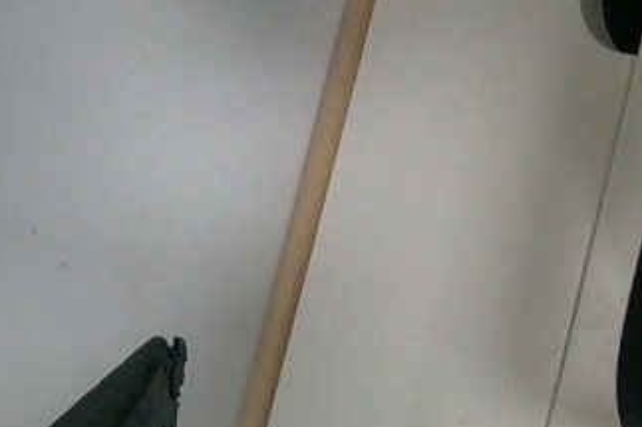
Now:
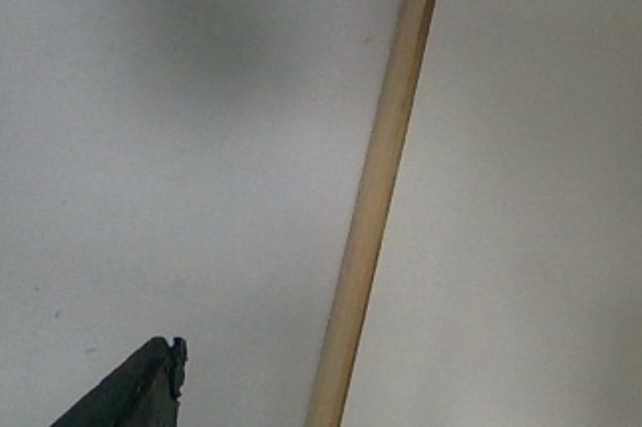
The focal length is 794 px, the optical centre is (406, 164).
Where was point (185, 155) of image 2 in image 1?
[153, 96]
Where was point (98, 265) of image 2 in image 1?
[71, 191]
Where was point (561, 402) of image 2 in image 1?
[473, 309]
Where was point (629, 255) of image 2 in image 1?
[533, 182]
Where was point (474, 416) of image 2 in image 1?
[402, 327]
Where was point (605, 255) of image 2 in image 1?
[514, 183]
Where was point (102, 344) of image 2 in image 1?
[74, 262]
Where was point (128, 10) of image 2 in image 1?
out of view
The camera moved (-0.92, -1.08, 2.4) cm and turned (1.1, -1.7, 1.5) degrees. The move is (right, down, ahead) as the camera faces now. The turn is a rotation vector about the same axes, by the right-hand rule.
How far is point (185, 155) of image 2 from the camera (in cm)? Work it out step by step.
Same point in image 1: (153, 96)
Lens distortion: small
Corrected for the turn = (153, 96) rotated by (-1.1, 1.7, -1.5) degrees = (178, 118)
Parallax in y = 118 - 155 = -37 px
Pixels from centre = 118 - 164 = -46 px
Depth = (focal length * move down - pixels from centre * move ahead) / parallax = (794 * (-1.08) - (-46) * 2.4) / (-37) = (-857.52 - (-110.4)) / (-37) = -747.12 / (-37) = 20.2 cm
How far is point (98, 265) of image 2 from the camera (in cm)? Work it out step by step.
Same point in image 1: (71, 191)
Lens distortion: small
Corrected for the turn = (71, 191) rotated by (-1.1, 1.7, -1.5) degrees = (99, 214)
Parallax in y = 214 - 265 = -51 px
Pixels from centre = 214 - 164 = 50 px
Depth = (focal length * move down - pixels from centre * move ahead) / parallax = (794 * (-1.08) - 50 * 2.4) / (-51) = (-857.52 - 120) / (-51) = -977.52 / (-51) = 19.2 cm
